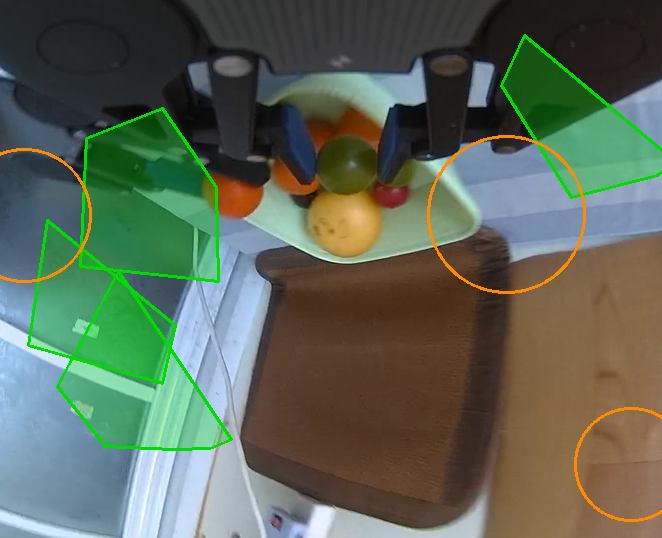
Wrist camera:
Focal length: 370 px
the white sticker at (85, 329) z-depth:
0.432 meters.
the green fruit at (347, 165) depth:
0.158 meters.
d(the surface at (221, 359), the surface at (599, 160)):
0.422 meters.
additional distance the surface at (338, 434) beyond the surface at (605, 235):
0.097 meters.
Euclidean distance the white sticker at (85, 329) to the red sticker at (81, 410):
0.119 meters.
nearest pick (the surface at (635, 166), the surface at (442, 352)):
The surface at (635, 166).
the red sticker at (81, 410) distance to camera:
0.408 meters.
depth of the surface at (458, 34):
0.048 meters.
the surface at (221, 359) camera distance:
0.402 meters.
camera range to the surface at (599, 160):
0.210 meters.
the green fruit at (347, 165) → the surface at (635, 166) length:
0.231 meters.
